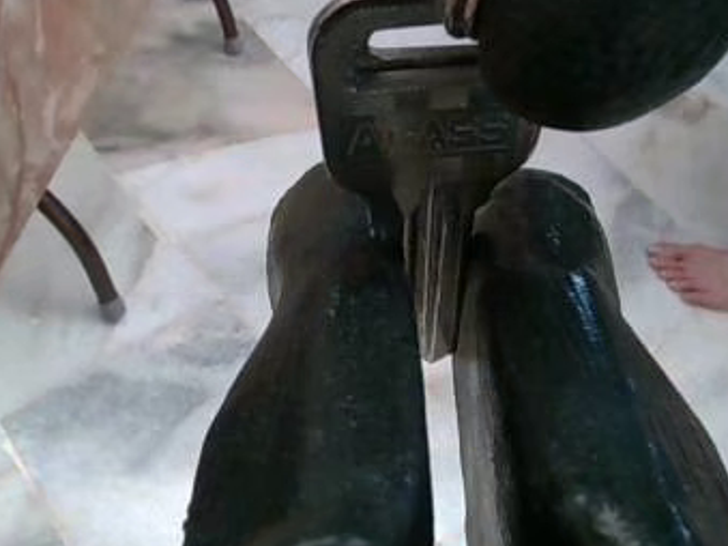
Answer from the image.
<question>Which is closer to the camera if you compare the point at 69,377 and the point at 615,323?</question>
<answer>The point at 615,323</answer>
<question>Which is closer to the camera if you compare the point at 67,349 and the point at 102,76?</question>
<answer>The point at 102,76</answer>
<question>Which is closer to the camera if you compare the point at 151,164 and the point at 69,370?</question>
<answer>The point at 69,370</answer>
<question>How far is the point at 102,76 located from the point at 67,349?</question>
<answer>29.6 centimetres</answer>
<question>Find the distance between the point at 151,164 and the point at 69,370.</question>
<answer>29.3 centimetres</answer>
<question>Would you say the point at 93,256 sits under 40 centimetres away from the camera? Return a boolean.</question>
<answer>False</answer>
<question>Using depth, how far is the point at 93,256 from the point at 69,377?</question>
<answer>12.7 centimetres</answer>
